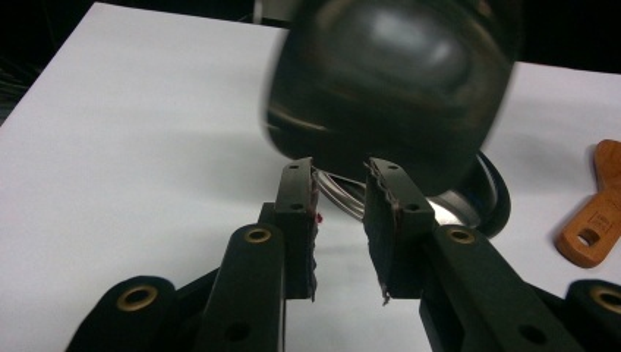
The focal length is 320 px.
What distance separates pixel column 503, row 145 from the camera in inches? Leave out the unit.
10.7

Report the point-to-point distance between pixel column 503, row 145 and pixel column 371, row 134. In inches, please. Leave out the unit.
7.3

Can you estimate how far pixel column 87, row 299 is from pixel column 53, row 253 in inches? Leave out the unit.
1.1

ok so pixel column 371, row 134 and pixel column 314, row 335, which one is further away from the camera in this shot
pixel column 371, row 134

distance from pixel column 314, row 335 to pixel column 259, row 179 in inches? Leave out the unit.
3.5

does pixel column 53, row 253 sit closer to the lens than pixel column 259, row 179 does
Yes.

